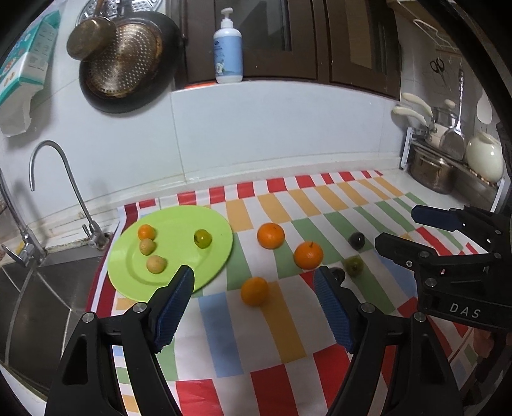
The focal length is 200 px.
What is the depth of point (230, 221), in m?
0.362
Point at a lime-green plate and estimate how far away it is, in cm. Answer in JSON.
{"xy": [175, 224], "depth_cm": 35.1}
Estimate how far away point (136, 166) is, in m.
0.367
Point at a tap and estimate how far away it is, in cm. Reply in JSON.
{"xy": [98, 240], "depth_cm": 32.0}
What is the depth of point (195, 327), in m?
0.197
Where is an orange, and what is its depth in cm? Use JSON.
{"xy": [271, 234], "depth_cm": 28.4}
